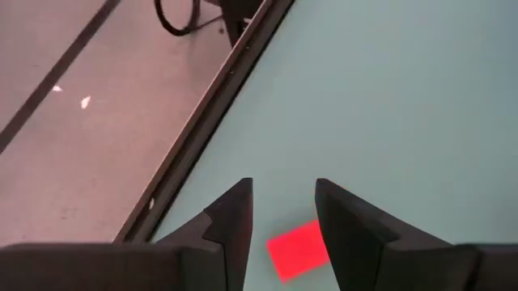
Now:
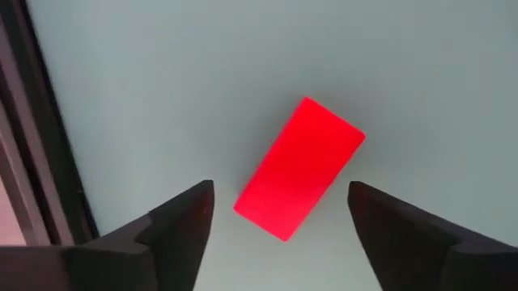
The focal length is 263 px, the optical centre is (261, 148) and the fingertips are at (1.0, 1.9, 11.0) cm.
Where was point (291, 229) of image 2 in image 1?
[293, 272]
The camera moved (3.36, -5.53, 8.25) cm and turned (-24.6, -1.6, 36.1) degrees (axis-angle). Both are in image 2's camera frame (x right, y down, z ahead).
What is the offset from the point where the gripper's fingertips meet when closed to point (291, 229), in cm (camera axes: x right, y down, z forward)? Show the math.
Same point in image 1: (293, 272)
Lens distortion: small
Without the rotation = (293, 272) rotated by (24.6, 1.6, -36.1) degrees = (326, 117)
Shift in y = 117 - 229 = -112 px
Pixels from centre = 117 - 148 = -31 px
Depth = (focal length × move down - pixels from centre × move ahead) / shift = (263 × (-5.53) - (-31) × 8.25) / (-112) = (-1454.39 - (-255.75)) / (-112) = -1198.64 / (-112) = 10.7 cm
Right of the camera = (x - centre x) × depth / focal length = (291 - 261) × 10.7 / 263 = 1.2 cm
Down from the camera = (y - centre y) × depth / focal length = (229 - 148) × 10.7 / 263 = 3.3 cm
Offset = (right, down, depth) - fingertips = (1.2, 3.3, 10.7) - (1.0, 1.9, 11.0) = (0.2, 1.4, -0.3) cm
Is that point where the fingertips would close? maybe
